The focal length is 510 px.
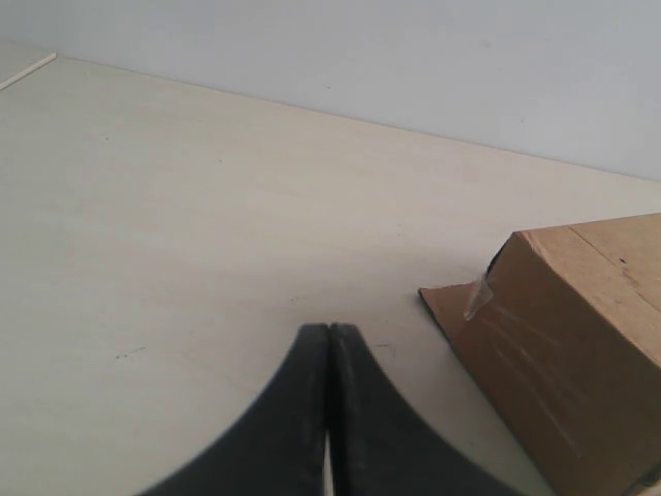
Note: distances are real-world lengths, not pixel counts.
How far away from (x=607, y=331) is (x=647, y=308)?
0.034m

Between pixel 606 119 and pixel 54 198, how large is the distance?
2.090 feet

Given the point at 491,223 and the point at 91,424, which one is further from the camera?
the point at 491,223

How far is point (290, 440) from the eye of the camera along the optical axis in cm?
7.1

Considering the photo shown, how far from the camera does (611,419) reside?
0.842ft

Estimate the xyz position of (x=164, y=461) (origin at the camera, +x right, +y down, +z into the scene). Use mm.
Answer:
(-86, 124, 270)

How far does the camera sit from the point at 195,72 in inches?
26.50

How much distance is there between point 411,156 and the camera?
625 millimetres

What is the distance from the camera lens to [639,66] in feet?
2.001

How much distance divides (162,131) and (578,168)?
20.94 inches

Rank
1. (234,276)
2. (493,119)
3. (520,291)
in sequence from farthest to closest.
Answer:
(493,119), (234,276), (520,291)

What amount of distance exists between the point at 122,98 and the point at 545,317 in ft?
1.727

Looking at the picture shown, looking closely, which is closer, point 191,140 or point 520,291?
point 520,291

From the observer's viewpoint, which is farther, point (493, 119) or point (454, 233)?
point (493, 119)

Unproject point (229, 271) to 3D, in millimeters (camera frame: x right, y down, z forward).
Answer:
(-77, 36, 397)

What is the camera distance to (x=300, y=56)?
2.115ft

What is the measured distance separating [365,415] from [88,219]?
0.396m

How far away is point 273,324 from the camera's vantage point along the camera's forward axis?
360mm

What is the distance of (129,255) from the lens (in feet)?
1.287

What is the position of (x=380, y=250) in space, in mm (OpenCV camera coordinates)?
(47, 23, 456)

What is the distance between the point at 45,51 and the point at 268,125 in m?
0.320

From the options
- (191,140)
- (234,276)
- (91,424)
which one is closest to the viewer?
(91,424)

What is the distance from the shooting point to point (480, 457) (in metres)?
0.305
